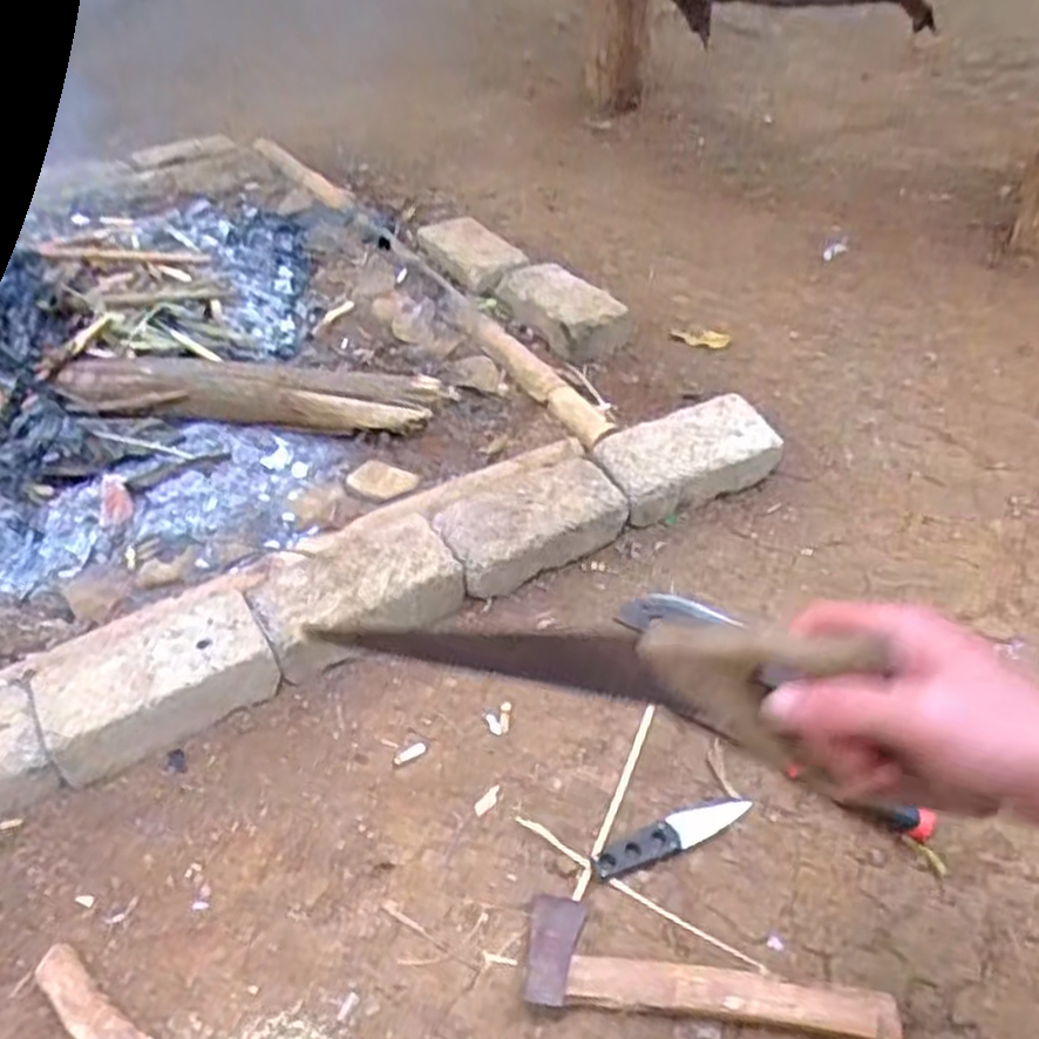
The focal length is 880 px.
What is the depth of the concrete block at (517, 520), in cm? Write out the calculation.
Edge pixels: (457, 559), (614, 485)
True size: about 19.7 cm
Size in pixels = sqrt((614 - 457)^2 + (559 - 485)^2) = 174 px
Depth = focal length * true size / size in pixels = 880 * 19.7 / 174 = 99.6 cm
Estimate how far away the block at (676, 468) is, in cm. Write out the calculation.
Edge pixels: (616, 486), (771, 427)
True size: about 20.1 cm
Size in pixels = sqrt((771 - 616)^2 + (486 - 427)^2) = 166 px
Depth = focal length * true size / size in pixels = 880 * 20.1 / 166 = 106.6 cm
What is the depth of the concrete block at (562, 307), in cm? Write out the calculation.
Edge pixels: (512, 270), (618, 350)
True size: about 19.5 cm
Size in pixels = sqrt((618 - 512)^2 + (350 - 270)^2) = 133 px
Depth = focal length * true size / size in pixels = 880 * 19.5 / 133 = 129.0 cm
